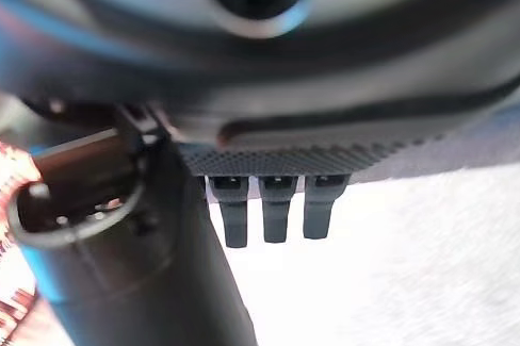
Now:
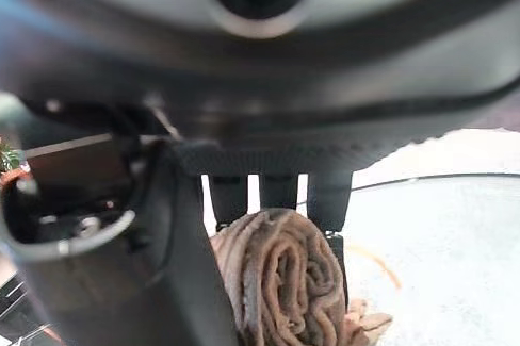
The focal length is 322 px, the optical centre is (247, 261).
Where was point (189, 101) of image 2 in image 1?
on the gripper
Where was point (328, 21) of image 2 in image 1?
on the gripper
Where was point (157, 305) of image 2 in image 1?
on the gripper
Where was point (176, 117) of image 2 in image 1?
on the gripper
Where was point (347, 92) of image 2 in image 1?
on the gripper
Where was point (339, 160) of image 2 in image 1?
on the gripper
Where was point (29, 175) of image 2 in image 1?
on the gripper
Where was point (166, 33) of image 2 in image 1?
on the gripper
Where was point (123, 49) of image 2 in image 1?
on the gripper
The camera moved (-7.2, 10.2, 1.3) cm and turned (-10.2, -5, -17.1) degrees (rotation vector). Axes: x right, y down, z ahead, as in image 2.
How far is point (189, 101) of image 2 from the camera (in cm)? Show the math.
In image 1: it moves with the camera, so can't triangulate
Depth ~ 5.2 cm
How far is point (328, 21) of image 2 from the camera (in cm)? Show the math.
In image 1: it moves with the camera, so can't triangulate
Depth ~ 4.4 cm
